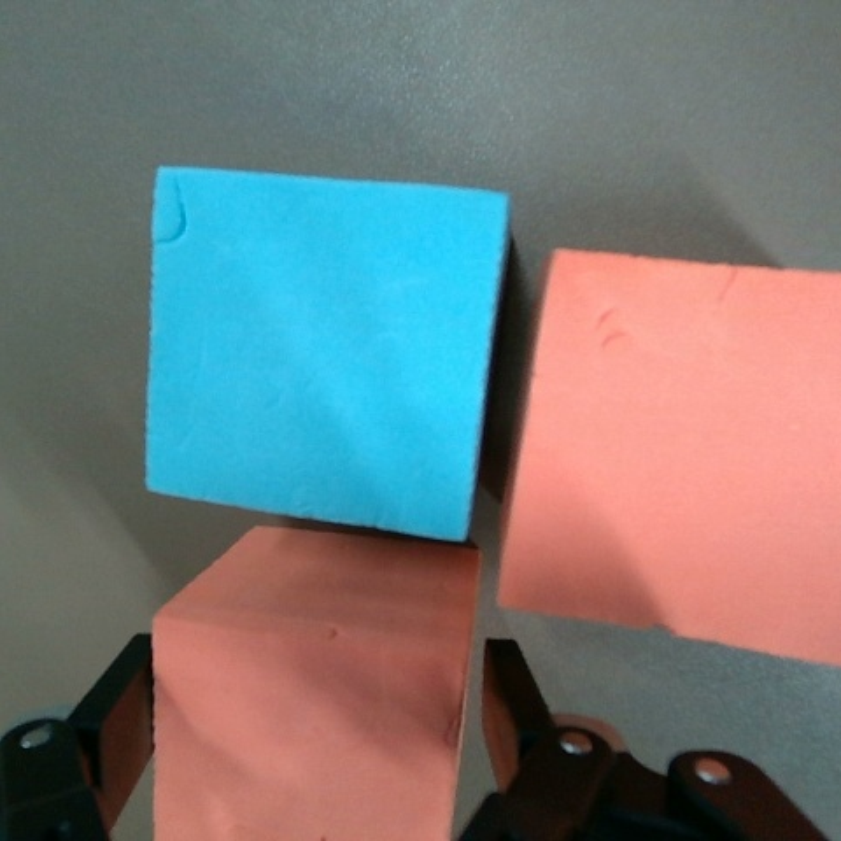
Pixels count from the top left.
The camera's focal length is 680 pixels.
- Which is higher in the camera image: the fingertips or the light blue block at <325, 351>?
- The light blue block at <325, 351>.
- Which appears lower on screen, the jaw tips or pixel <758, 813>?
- Pixel <758, 813>.
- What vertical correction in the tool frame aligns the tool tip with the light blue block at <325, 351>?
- Up by 7.9 centimetres.
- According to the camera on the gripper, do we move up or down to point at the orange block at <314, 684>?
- Up.
